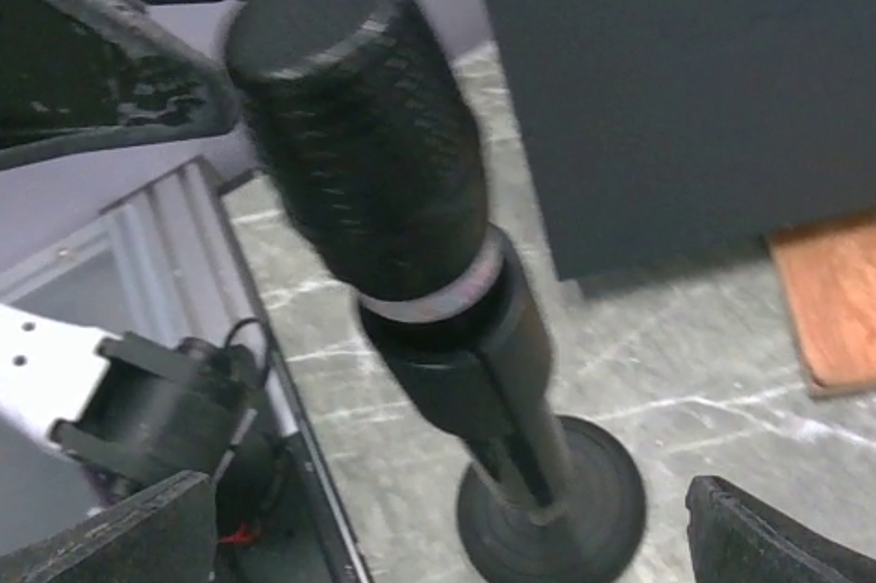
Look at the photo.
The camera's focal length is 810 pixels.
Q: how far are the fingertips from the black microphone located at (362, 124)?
6.7 cm.
